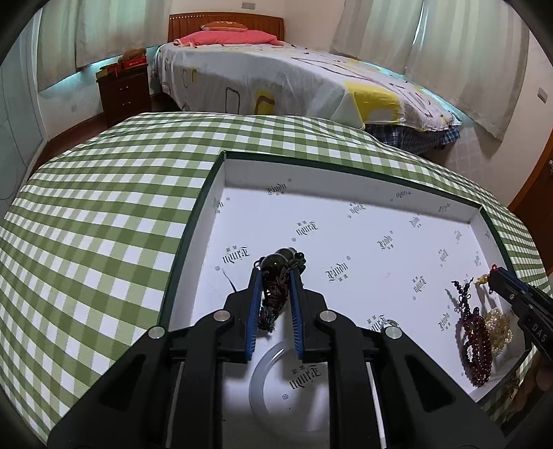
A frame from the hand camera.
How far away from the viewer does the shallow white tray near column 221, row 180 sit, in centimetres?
17.0
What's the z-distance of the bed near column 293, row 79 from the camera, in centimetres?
39.5
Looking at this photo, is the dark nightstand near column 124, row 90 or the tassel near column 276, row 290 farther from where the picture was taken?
dark nightstand
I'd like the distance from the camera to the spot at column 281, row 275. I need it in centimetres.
12.0
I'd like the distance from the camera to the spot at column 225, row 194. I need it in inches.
7.1
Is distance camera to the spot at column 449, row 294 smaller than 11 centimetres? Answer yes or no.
No
